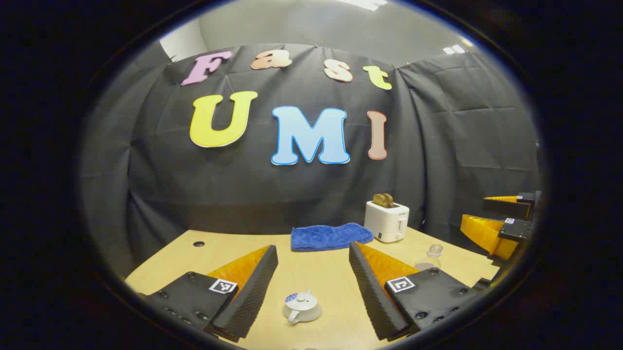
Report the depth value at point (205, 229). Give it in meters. ~0.651 meters
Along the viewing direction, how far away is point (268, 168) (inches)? ~27.0 inches
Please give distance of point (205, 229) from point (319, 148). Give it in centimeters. ~76.9 centimeters
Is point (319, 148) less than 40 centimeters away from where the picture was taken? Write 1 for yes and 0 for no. 0
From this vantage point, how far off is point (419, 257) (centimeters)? ~42.4 centimeters
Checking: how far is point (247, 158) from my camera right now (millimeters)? ~665 millimeters
